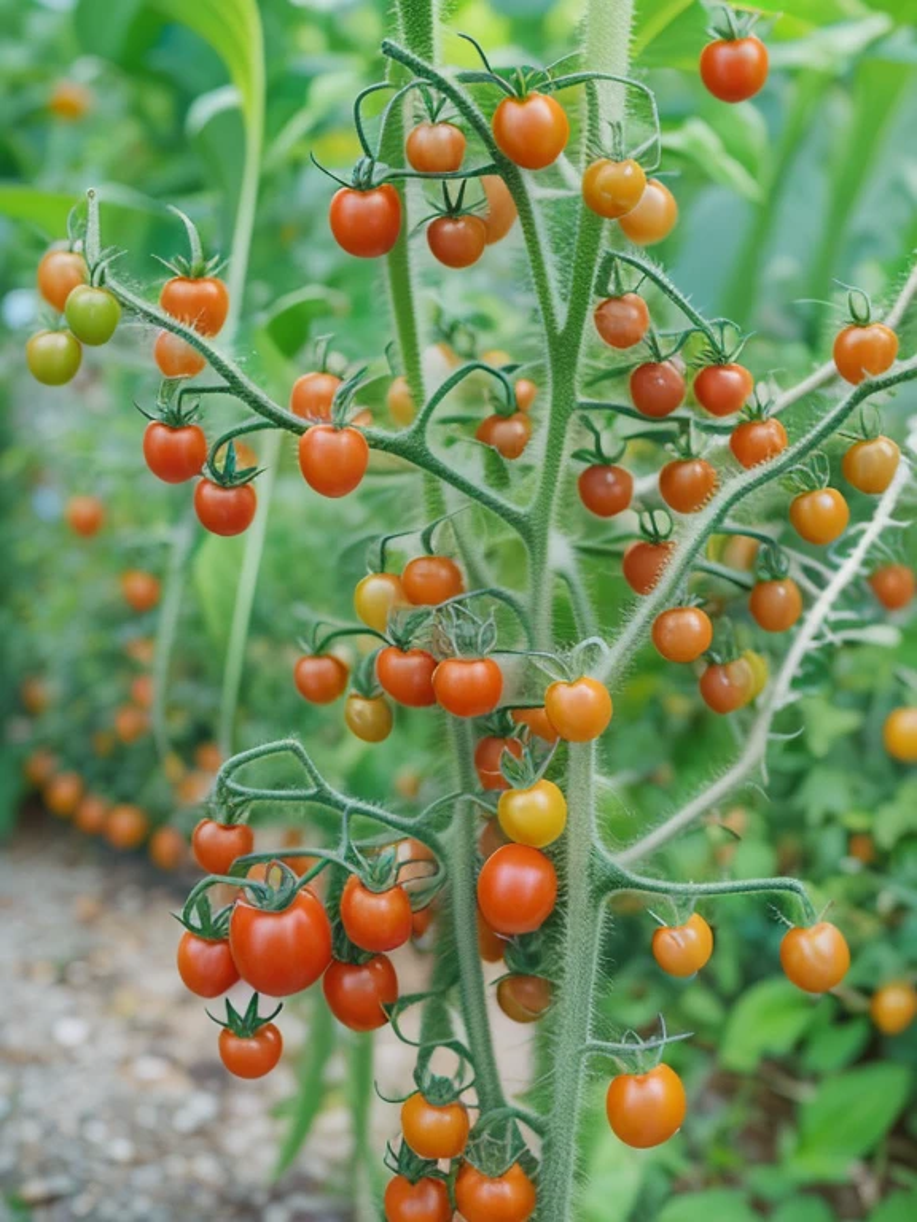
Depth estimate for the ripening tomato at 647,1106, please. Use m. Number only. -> 0.55
